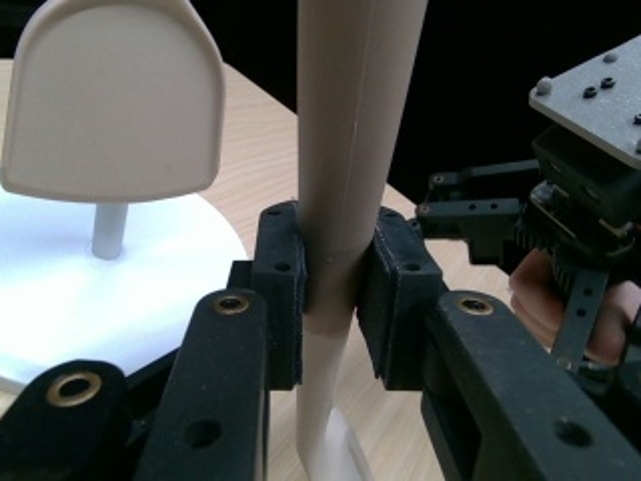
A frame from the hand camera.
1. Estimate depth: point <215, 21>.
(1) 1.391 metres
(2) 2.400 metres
1
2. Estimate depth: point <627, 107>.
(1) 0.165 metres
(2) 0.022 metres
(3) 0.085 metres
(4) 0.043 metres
1
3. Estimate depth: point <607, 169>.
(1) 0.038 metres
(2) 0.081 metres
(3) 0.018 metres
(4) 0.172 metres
4
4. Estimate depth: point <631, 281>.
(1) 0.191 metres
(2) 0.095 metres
1
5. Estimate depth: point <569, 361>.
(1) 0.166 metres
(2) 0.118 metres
1
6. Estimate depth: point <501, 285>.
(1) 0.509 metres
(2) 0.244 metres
1
